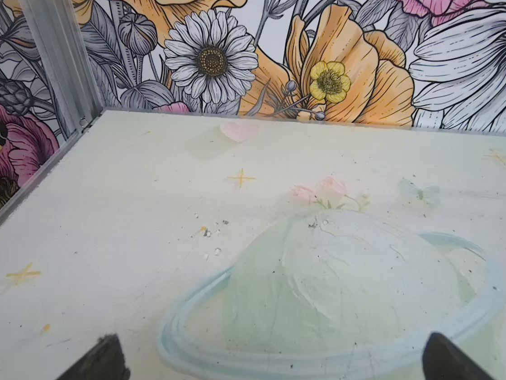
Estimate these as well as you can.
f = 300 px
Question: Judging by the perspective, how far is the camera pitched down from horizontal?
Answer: 41 deg.

